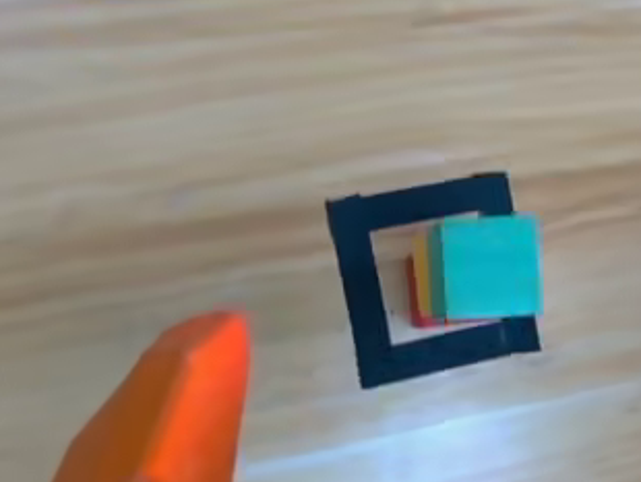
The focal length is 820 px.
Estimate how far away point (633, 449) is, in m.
0.46
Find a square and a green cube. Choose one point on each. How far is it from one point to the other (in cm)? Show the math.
Square: at (352, 288), depth ≈ 43.9 cm
Green cube: at (493, 265), depth ≈ 35.7 cm
Gap across the image ≈ 7.1 cm
Depth gap = 43.9 − 35.7 = 8.2 cm
Straight-line distance = √(gap across the image² + depth gap²) = √(7.1² + 8.2²) = 10.8 cm
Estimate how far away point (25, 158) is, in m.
0.42
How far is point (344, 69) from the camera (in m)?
0.45
